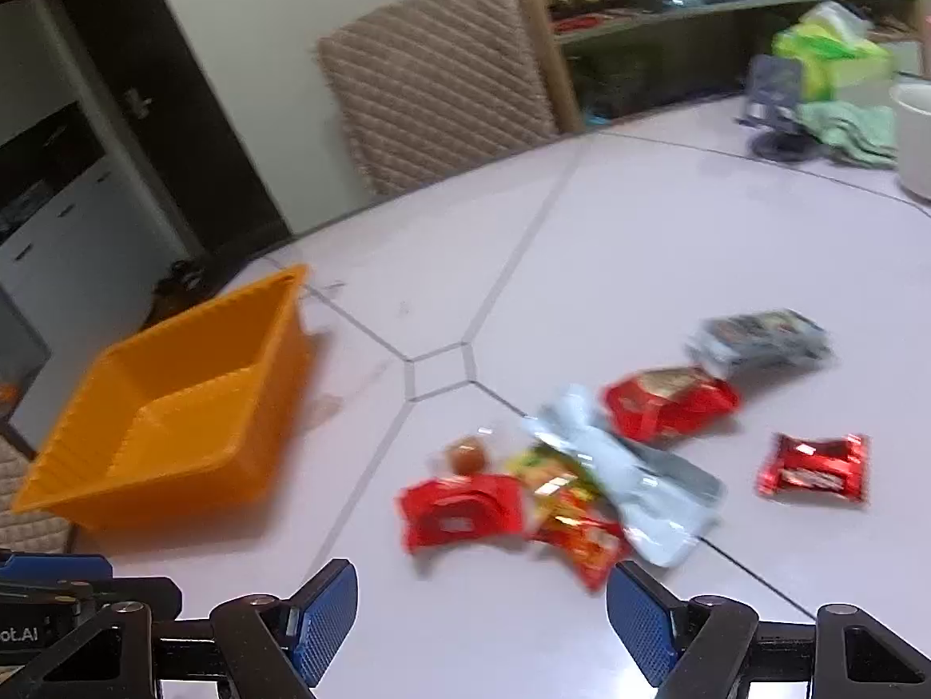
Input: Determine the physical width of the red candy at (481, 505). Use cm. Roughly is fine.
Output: It's about 3 centimetres across.
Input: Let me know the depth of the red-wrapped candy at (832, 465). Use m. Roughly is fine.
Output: The camera is 0.26 metres from the red-wrapped candy at (832, 465).
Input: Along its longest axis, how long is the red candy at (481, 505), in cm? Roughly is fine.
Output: I'd guess 6 centimetres.
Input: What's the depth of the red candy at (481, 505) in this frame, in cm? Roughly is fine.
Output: 30 centimetres from the camera.
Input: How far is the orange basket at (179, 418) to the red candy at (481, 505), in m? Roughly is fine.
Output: Around 0.36 metres.
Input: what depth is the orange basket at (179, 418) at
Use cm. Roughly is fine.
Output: Around 51 centimetres.
